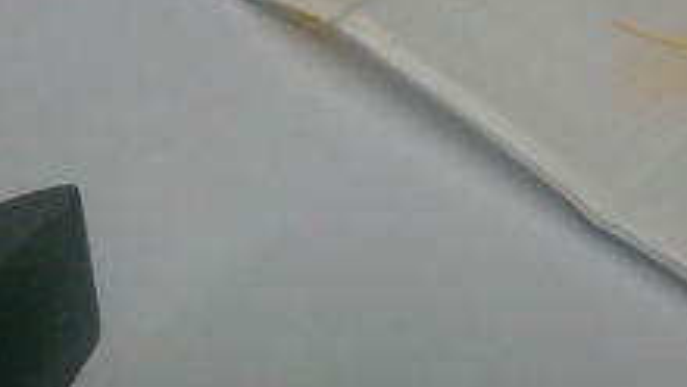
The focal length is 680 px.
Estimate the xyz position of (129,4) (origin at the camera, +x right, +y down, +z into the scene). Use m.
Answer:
(-0.085, -0.075, 0.276)

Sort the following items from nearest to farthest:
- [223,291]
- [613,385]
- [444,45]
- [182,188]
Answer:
[613,385], [223,291], [182,188], [444,45]

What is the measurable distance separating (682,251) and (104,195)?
16.6cm

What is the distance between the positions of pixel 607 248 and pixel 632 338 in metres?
0.029

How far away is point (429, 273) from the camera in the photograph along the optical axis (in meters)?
0.181

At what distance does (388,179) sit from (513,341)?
0.064 m

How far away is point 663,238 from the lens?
7.23 inches

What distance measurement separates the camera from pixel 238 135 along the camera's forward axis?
221 mm

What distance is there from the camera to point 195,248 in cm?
18.9

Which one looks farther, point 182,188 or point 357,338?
point 182,188

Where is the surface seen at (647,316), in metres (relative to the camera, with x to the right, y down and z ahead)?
(0.077, 0.032, 0.170)

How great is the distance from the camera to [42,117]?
9.08 inches

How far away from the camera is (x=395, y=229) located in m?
0.192

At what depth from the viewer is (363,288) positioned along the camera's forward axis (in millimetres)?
178

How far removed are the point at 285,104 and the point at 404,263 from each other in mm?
77

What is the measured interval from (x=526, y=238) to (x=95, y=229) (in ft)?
0.402

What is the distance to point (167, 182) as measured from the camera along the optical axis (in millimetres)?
208

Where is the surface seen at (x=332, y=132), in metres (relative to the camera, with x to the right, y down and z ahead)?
(-0.004, -0.019, 0.221)

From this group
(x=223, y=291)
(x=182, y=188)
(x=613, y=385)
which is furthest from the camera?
(x=182, y=188)

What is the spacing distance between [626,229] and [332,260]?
0.268 ft

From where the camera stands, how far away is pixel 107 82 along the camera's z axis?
24.2cm

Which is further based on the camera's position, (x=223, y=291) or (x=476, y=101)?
(x=476, y=101)

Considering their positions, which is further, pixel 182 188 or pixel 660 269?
pixel 182 188
